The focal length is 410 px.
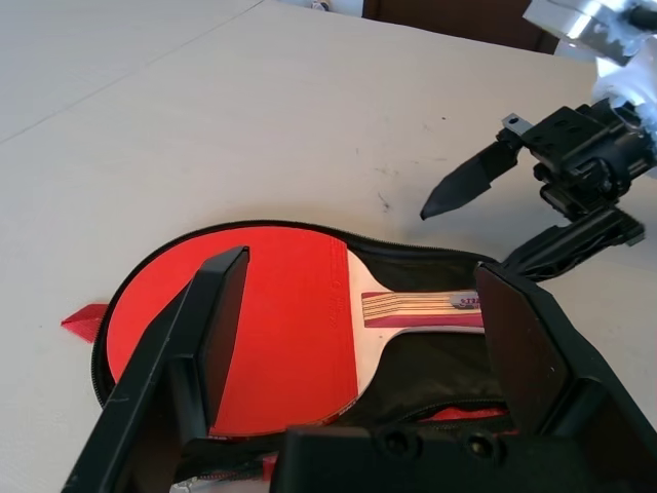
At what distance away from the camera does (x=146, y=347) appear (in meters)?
0.080

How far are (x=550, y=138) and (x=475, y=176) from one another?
5.5 cm

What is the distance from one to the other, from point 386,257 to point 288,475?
247mm

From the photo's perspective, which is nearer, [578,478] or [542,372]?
[578,478]

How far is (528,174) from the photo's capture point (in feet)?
1.259

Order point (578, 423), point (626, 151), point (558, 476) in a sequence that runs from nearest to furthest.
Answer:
1. point (558, 476)
2. point (578, 423)
3. point (626, 151)

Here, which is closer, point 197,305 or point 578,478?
point 578,478

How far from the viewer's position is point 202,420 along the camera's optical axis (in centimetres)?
8.7

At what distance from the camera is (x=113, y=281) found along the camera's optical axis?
290mm

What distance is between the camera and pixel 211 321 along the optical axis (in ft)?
0.289

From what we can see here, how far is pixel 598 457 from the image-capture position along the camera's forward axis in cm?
7.6

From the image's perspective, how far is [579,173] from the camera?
0.220 metres

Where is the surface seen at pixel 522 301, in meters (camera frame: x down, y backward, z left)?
(0.013, -0.099, -0.047)

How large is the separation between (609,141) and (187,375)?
0.234 metres

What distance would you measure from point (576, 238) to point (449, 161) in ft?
0.647

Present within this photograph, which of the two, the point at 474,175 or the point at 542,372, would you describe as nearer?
the point at 542,372

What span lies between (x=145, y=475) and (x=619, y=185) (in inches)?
9.90

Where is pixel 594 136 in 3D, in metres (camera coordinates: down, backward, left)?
(-0.060, -0.214, -0.141)

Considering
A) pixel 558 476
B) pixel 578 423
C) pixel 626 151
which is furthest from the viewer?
pixel 626 151

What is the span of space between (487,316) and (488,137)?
35.4 cm

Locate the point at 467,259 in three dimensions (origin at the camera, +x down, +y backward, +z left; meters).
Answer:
(0.008, -0.286, -0.098)

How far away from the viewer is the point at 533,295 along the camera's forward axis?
0.326 feet

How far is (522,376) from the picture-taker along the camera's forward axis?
9.6 centimetres
